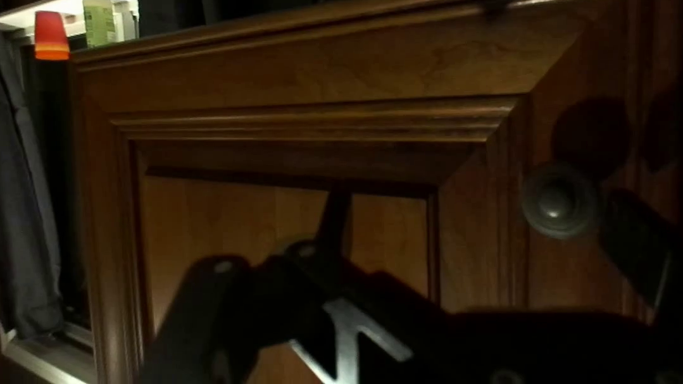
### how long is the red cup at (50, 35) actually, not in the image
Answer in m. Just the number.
0.130

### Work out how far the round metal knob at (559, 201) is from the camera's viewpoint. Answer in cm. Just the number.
16.4

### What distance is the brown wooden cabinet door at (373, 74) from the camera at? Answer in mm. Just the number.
232

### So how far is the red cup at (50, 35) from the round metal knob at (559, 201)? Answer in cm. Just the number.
147.7

